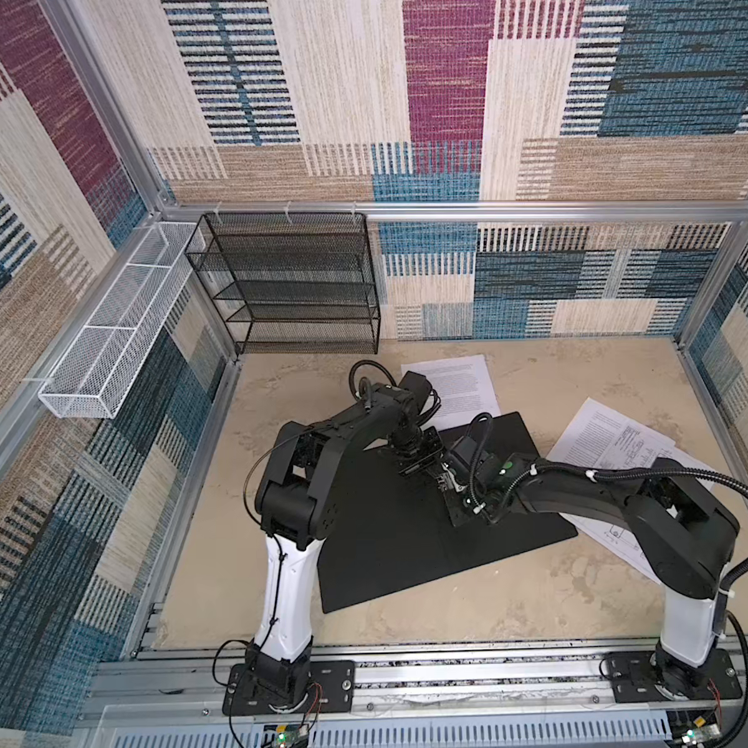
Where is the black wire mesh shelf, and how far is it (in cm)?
(280, 283), 112.6 cm
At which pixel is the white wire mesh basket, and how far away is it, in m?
(98, 374), 0.720 m
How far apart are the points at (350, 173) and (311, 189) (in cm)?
8.7
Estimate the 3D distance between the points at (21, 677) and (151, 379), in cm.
50.4
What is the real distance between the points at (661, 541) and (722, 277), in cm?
85.2
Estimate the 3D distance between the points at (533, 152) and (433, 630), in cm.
88.4
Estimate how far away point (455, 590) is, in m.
0.847
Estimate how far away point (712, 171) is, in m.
0.932
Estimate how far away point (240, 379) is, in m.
1.180
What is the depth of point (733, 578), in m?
0.522
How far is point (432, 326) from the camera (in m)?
1.242
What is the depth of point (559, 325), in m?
1.250
